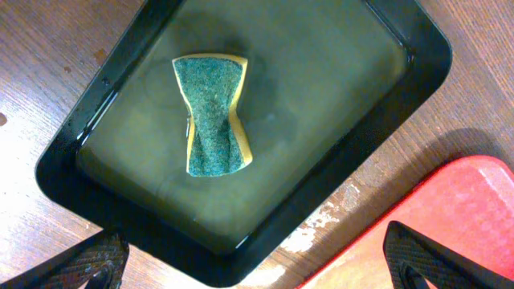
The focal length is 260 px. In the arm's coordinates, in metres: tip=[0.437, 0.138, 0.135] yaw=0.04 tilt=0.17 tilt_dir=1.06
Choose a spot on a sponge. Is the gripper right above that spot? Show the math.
Sponge: pixel (210, 73)
Where the gripper would land: (243, 144)
Offset right in the picture ~ -0.023 m
Offset up in the picture ~ 0.053 m
Picture right, in the arm's axes = (cos(yaw), sin(yaw)) = (cos(0.04), sin(0.04)) = (0.999, 0.040)
Picture up, in the arm's axes = (-sin(yaw), cos(yaw)) = (-0.040, 0.999)
Move = offset right * picture right + offset up * picture up = -0.023 * (0.999, 0.040) + 0.053 * (-0.040, 0.999) = (-0.025, 0.052) m
Goal = tip + move = (0.437, 0.138) + (-0.025, 0.052) = (0.412, 0.190) m
Distance to move = sqrt((-0.025)**2 + 0.052**2) = 0.058 m
Lined up (within 0.02 m)? 0.058 >= 0.02, so no
